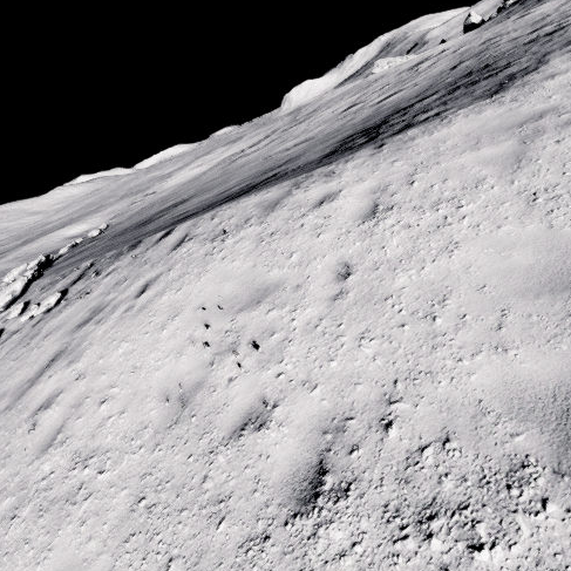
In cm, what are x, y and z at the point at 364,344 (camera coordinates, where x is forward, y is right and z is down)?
(427, 90, 67)

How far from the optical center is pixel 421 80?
1671 cm

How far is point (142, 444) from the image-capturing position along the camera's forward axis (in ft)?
15.2

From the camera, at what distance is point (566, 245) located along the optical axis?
4.04 meters

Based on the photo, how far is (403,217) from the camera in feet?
18.6

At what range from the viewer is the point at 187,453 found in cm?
423

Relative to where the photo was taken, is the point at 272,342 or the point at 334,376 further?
the point at 272,342

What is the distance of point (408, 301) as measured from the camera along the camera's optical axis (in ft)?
14.6

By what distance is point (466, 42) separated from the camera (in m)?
19.8

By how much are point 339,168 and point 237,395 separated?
5.33 meters

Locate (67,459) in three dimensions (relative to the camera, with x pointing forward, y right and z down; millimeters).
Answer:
(4962, -2864, 2281)

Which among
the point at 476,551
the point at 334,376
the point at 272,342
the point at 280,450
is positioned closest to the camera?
the point at 476,551

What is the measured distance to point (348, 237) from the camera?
5.86 meters

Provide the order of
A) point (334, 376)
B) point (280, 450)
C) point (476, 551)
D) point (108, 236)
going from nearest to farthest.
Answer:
1. point (476, 551)
2. point (280, 450)
3. point (334, 376)
4. point (108, 236)

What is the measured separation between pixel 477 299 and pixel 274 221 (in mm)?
4029

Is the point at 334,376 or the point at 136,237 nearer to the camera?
the point at 334,376

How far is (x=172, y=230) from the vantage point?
8841 mm

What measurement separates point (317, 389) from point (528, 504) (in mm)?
2044

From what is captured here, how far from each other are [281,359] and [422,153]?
16.0 ft

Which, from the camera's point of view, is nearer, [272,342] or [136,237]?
[272,342]

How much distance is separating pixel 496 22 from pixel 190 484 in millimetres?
32175

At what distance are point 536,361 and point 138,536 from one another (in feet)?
13.5

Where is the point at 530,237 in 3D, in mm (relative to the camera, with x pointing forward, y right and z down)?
(4350, 2861, -562)
